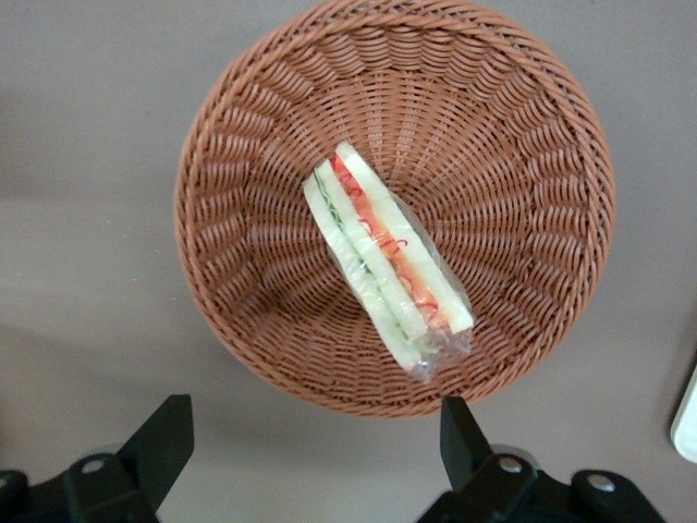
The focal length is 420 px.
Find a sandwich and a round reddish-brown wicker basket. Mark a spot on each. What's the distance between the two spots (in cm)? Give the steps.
Sandwich: at (387, 256), depth ~ 24.8 cm
Round reddish-brown wicker basket: at (241, 162), depth ~ 30.5 cm
Offset in the image plane ~ 12.2 cm
Depth offset = 30.5 - 24.8 = 5.7 cm
Total distance = sqrt(offset in the image plane**2 + depth offset**2) = sqrt(12.2**2 + 5.7**2) = 13.5 cm
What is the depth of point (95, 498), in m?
0.09
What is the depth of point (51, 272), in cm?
36.5
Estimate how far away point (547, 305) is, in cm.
30.6
